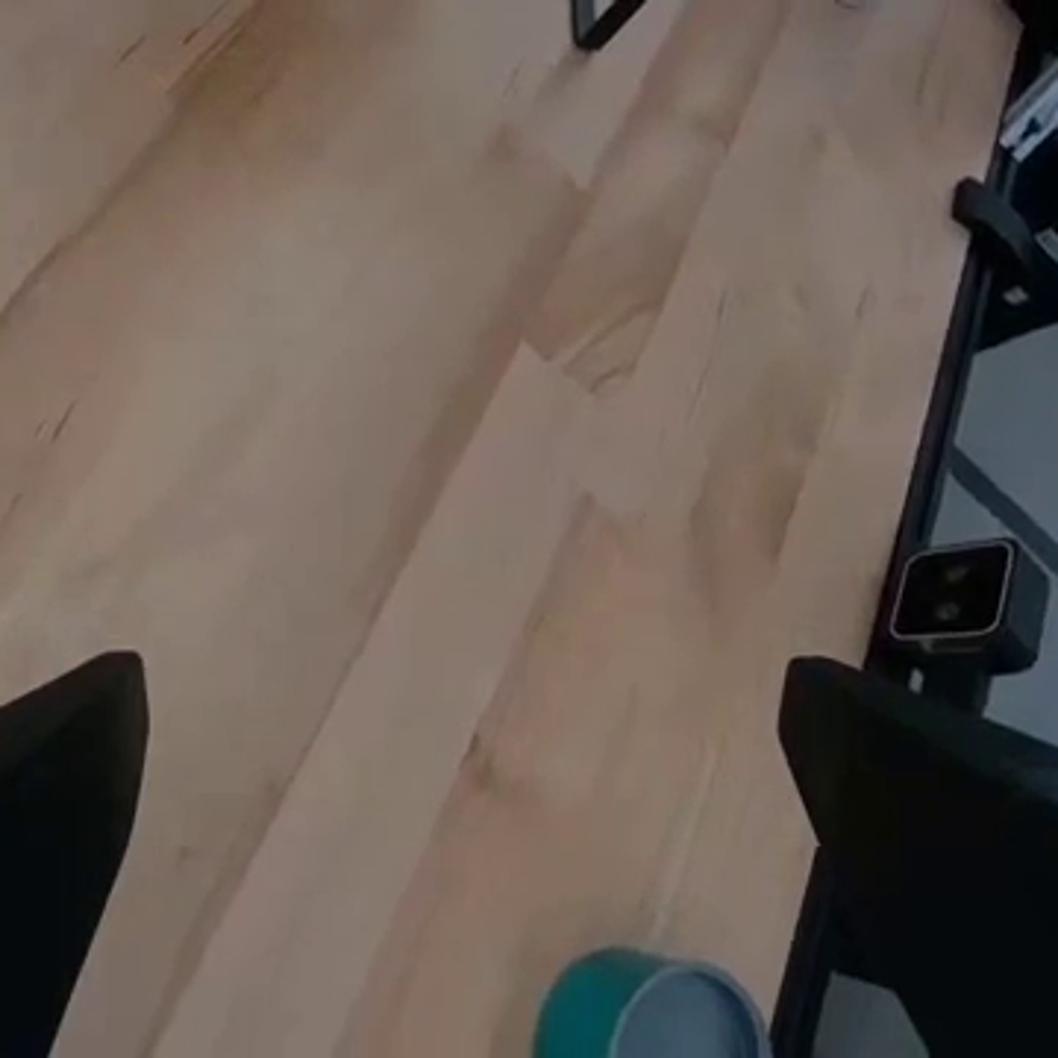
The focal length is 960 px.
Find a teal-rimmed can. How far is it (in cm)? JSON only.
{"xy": [653, 1009], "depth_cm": 27.7}
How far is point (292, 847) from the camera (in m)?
0.267
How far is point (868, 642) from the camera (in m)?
0.392
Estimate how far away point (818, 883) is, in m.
0.350
